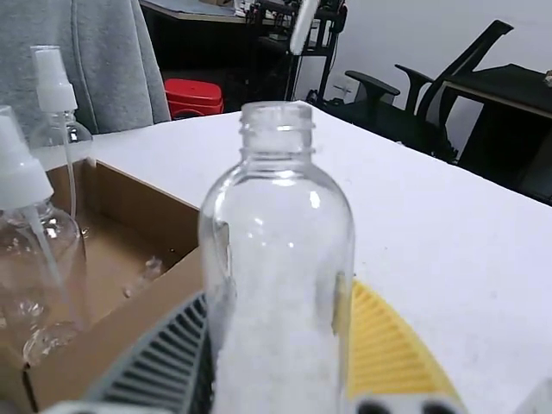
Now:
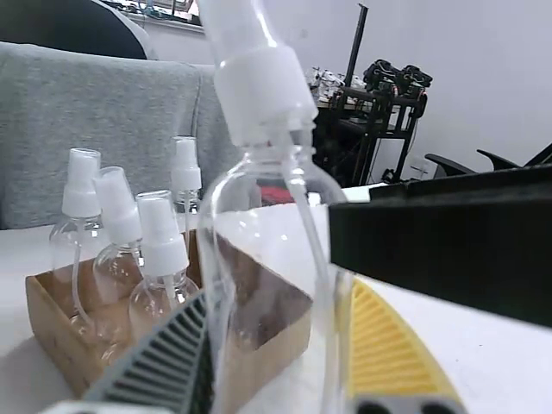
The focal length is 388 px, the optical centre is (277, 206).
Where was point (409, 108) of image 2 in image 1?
[329, 22]
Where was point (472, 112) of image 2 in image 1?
[389, 25]
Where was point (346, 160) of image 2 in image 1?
[268, 82]
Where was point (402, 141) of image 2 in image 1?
[323, 58]
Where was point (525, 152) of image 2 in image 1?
[438, 65]
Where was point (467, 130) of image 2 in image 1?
[386, 45]
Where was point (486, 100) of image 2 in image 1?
[402, 12]
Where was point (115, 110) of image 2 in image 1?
out of view
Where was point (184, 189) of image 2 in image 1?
[56, 110]
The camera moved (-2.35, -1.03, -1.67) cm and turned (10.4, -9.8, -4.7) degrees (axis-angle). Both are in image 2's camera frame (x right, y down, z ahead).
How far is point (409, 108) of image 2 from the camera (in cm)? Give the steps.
In image 1: (329, 22)
Lens distortion: small
Corrected for the turn = (329, 22) rotated by (-10.4, 9.8, 4.7) degrees = (405, 104)
Shift in x = 405 - 409 = -4 px, too small to triangulate
Estimated depth ≈ 186.8 cm
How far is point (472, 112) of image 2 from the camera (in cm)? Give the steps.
In image 1: (389, 25)
Lens distortion: small
Corrected for the turn = (389, 25) rotated by (-10.4, 9.8, 4.7) degrees = (467, 108)
Shift in x = 467 - 472 = -5 px, too small to triangulate
Estimated depth ≈ 197.0 cm
